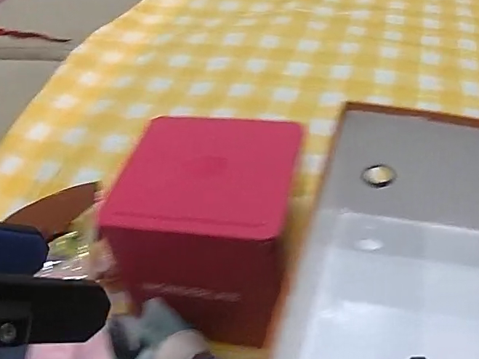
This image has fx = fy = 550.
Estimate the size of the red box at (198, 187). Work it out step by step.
Actual span: about 13.8 cm
Edges: (181, 316), (208, 118)
Apparent span = sqrt((208 - 181)^2 + (316 - 118)^2) = 200 px
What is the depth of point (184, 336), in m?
0.33
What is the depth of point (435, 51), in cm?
68.4
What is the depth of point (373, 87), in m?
0.61
